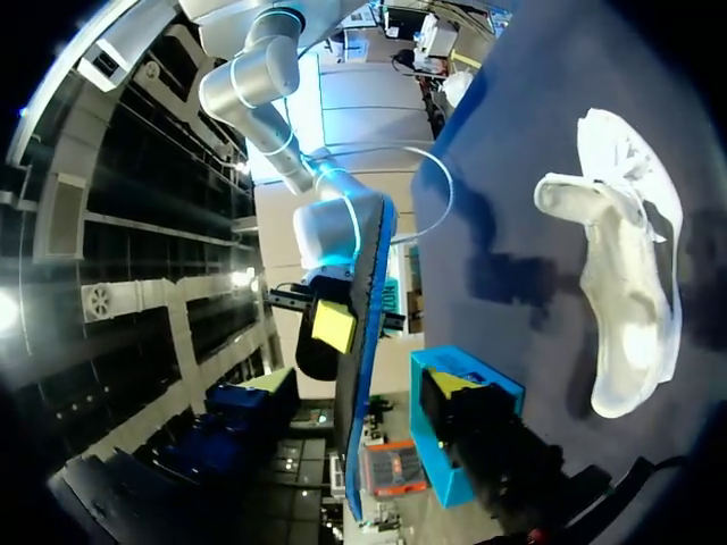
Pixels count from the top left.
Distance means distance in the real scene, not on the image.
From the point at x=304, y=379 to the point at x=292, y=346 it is 1.4 feet.
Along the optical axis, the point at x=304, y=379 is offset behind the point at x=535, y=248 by 7.2 feet.
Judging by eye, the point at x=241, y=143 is 18.7 feet from the camera.
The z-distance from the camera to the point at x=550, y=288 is 0.9 feet.
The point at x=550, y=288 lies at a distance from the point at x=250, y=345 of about 24.3 feet.
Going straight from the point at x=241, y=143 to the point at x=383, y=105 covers 18.8 feet.
